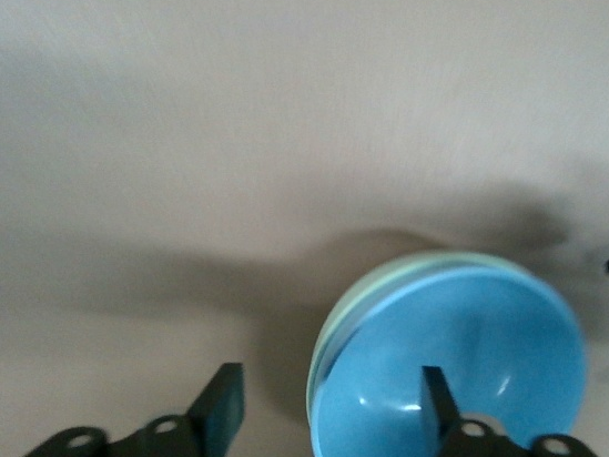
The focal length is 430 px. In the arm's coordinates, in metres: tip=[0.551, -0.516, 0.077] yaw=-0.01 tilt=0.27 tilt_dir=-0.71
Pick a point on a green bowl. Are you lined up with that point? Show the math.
Green bowl: pixel (334, 326)
Spot straight below the gripper: (328, 388)
Offset right in the image ≈ 0.006 m
Offset up in the image ≈ 0.020 m
Image right, in the arm's axes = (cos(yaw), sin(yaw)) = (cos(-0.01), sin(-0.01)) = (1.000, -0.010)
Image up, in the arm's axes = (-sin(yaw), cos(yaw)) = (0.010, 1.000)
Move = offset right * image right + offset up * image up = 0.006 * (1.000, -0.010) + 0.020 * (0.010, 1.000) = (0.006, 0.020) m
Target = tip + move = (0.551, -0.516) + (0.006, 0.020) = (0.557, -0.496) m
Distance to move = sqrt(0.006^2 + 0.020^2) = 0.021 m
Lined up (within 0.02 m)? 0.021 >= 0.02, so no
